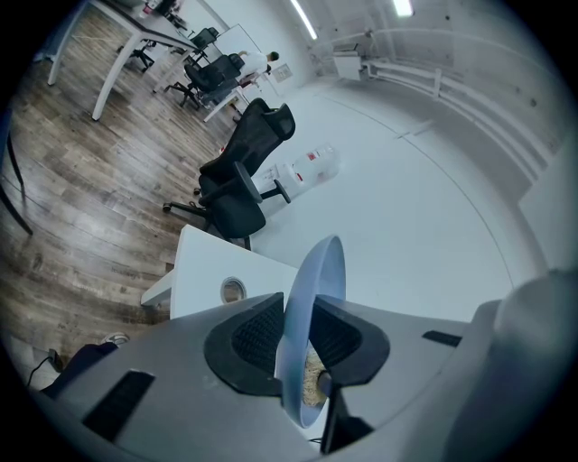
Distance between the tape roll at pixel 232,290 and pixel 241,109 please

172.6 in

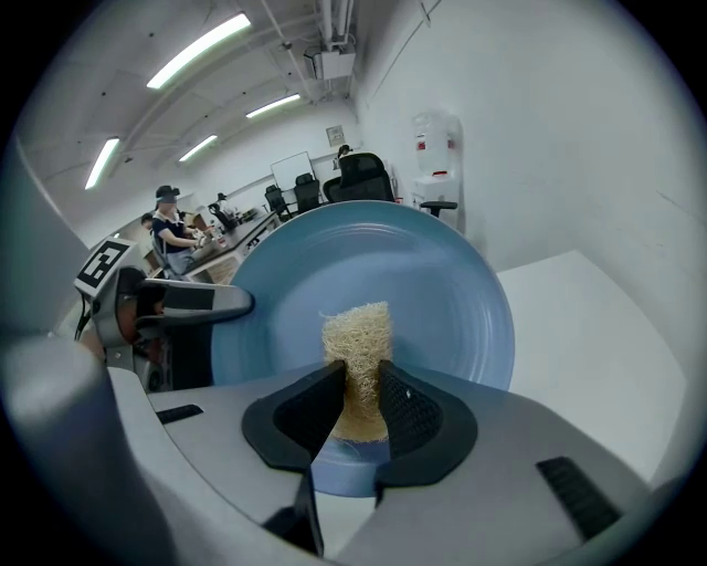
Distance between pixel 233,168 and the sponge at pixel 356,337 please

231.9 in

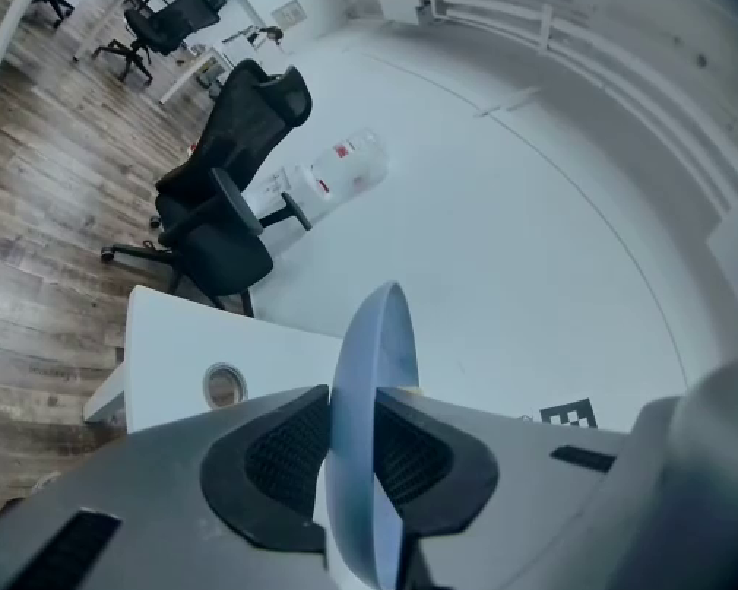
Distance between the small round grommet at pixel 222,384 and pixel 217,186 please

21.0 in

